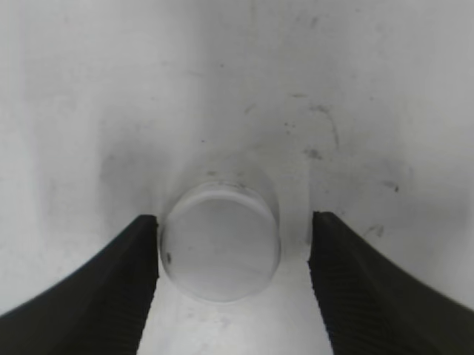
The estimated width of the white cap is 0.037 metres.
